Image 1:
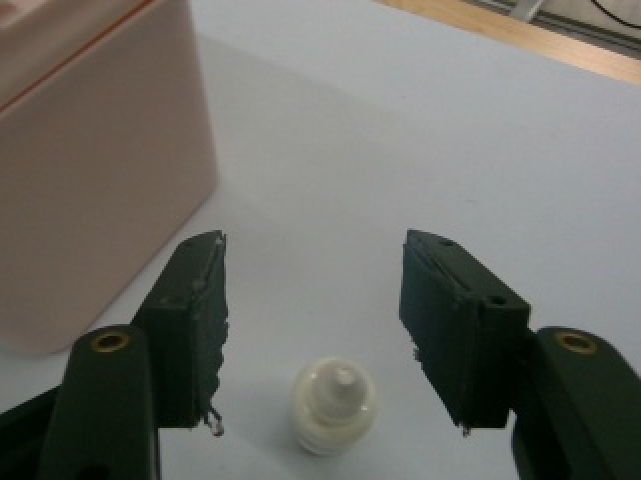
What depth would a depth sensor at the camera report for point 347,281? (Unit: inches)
9.4
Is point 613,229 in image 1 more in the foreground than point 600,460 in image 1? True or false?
false
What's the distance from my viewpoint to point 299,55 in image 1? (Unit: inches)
13.1
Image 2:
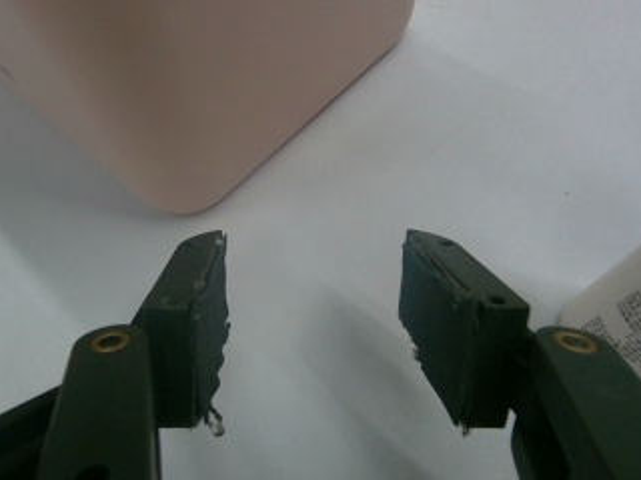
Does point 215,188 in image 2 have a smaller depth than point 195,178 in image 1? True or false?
true
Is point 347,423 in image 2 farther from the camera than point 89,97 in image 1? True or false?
false
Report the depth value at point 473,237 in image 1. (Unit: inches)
10.1
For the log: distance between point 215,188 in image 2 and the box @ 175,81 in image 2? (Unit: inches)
1.8
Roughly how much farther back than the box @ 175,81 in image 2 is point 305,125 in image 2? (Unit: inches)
2.7
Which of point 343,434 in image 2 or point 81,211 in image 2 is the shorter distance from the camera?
point 343,434 in image 2
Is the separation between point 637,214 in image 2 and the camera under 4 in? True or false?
false
